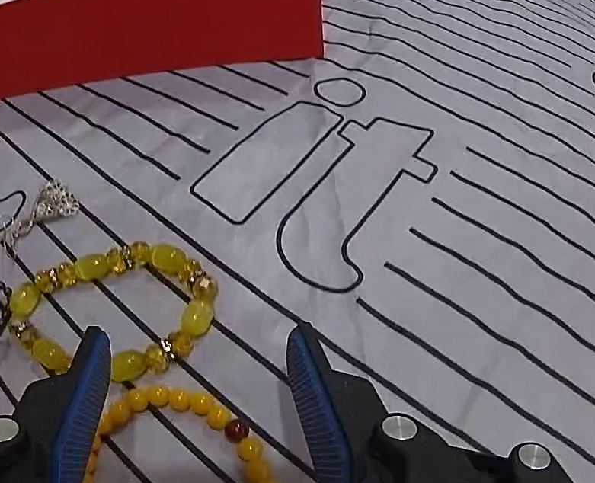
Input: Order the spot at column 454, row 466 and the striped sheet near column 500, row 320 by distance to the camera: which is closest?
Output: the spot at column 454, row 466
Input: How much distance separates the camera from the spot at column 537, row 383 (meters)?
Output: 0.146 meters
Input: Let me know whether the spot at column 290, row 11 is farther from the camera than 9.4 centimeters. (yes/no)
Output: yes
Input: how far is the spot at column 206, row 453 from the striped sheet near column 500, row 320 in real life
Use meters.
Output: 0.111 meters
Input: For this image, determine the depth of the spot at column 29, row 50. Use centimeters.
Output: 22.2 centimeters
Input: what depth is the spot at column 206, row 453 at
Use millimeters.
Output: 137 millimeters
